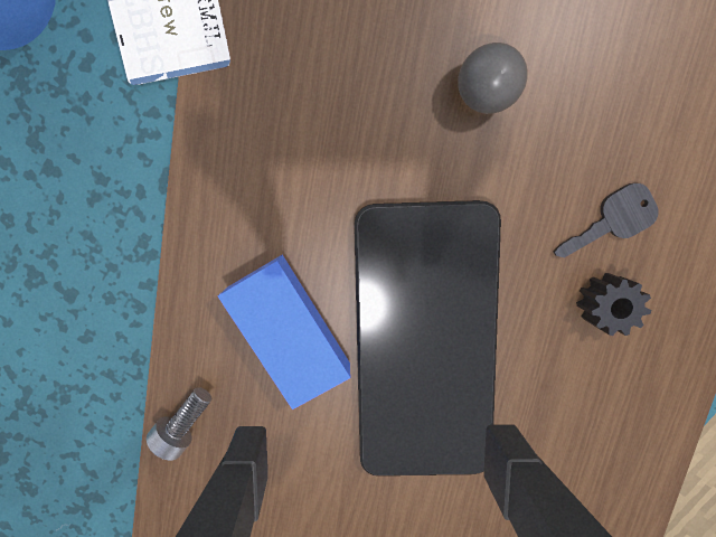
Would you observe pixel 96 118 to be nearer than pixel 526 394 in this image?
Yes

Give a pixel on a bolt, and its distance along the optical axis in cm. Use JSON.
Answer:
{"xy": [176, 430], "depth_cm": 25.5}

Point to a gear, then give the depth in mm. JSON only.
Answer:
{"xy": [621, 309], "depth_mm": 256}

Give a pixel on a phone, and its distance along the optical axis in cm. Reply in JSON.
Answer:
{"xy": [426, 335], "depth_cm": 25.6}

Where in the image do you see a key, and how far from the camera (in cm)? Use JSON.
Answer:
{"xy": [616, 217], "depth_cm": 25.1}

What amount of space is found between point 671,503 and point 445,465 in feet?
0.466

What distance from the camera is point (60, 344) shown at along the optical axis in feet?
0.865

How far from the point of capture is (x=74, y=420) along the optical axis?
27.3 cm

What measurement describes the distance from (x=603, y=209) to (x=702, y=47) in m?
0.090

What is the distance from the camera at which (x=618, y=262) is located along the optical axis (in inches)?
10.21

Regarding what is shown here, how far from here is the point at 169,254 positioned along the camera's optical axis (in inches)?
9.93

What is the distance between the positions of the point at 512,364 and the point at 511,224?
0.080 m

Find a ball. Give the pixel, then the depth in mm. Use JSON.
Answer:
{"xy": [492, 77], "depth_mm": 210}

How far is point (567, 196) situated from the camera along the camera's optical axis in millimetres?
252

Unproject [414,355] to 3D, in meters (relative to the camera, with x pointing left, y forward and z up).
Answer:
(-0.031, 0.258, -0.048)

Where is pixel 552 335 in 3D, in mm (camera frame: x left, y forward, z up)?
(-109, 267, -37)

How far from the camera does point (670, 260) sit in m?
0.260

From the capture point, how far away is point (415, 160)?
9.68 inches

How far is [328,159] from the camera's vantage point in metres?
0.245

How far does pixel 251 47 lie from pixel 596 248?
21.0 centimetres

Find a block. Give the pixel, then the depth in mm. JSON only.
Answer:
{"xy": [286, 332], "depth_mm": 242}
